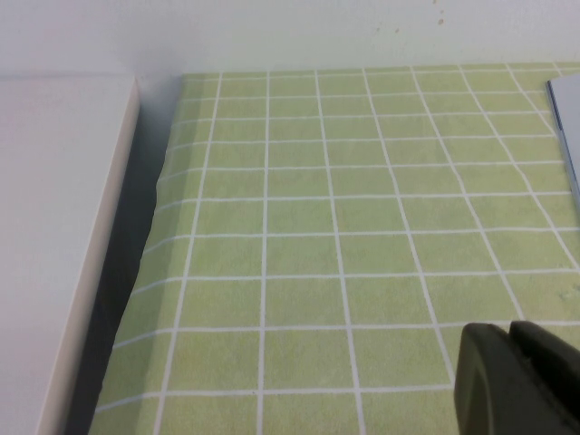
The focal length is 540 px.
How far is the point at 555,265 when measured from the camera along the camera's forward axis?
343mm

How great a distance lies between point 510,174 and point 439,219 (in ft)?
0.272

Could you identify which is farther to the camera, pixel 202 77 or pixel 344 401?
pixel 202 77

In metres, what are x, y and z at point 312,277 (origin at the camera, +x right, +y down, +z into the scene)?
(0.013, 0.036, 0.339)

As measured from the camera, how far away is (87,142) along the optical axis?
0.479 metres

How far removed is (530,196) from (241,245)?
0.213 m

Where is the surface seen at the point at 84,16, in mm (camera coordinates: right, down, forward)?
(-201, -198, 533)

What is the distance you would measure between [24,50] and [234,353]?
1.404 feet

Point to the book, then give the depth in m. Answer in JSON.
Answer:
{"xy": [566, 122], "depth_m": 0.476}

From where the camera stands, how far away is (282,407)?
0.272 meters

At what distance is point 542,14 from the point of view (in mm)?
540

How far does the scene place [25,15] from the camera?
530 millimetres

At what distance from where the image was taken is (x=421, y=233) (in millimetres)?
369

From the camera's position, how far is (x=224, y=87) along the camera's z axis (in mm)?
545

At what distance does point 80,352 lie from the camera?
0.331 meters

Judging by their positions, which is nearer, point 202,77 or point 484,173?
point 484,173

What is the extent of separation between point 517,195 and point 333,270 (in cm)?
15.7

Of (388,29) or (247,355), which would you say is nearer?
(247,355)
